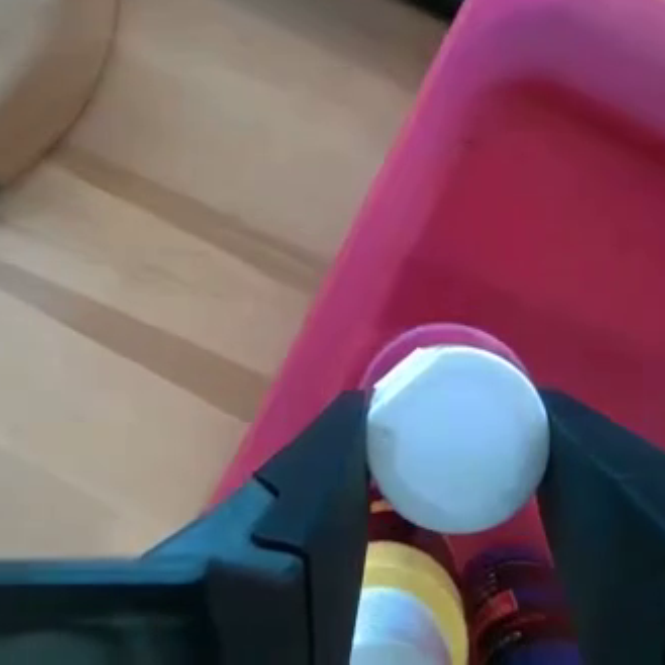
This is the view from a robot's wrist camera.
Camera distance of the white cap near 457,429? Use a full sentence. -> The z-distance from the camera to the white cap near 457,429 is 0.094m.
